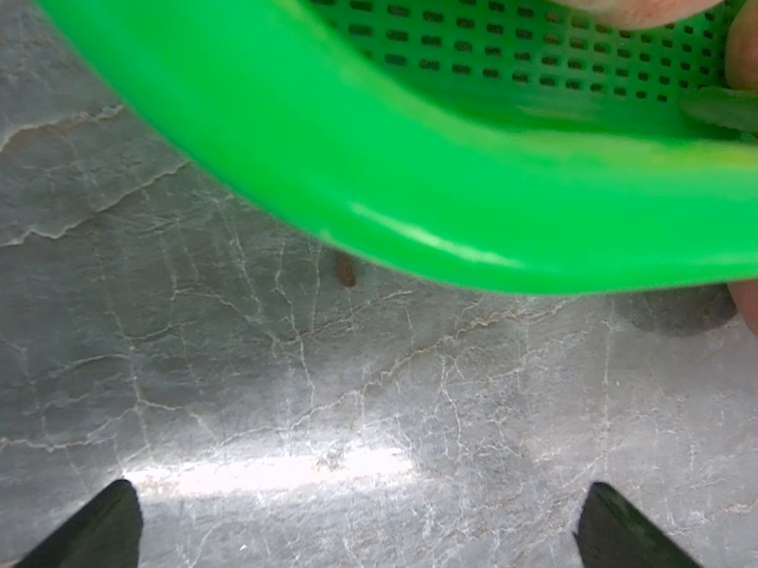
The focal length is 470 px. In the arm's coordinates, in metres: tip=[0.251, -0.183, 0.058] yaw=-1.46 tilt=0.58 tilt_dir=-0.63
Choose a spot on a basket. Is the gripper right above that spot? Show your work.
Basket: at (228, 33)
Going straight down, the gripper lands at: (287, 416)
Gap right in the picture ≈ -0.031 m
Gap up in the picture ≈ 0.070 m
Picture right, in the arm's axes = (cos(yaw), sin(yaw)) = (cos(-1.46), sin(-1.46)) = (0.111, -0.994)
Picture up, in the arm's axes = (-sin(yaw), cos(yaw)) = (0.994, 0.111)
Move = gap right · picture right + gap up · picture up = -0.031 · (0.111, -0.994) + 0.070 · (0.994, 0.111) = (0.066, 0.039) m
Target = tip + move = (0.251, -0.183) + (0.066, 0.039) = (0.317, -0.144) m
Length of the move = √(0.066² + 0.039²) = 0.077 m
Lined up (within 0.02 m)? 0.077 ≥ 0.02, so no
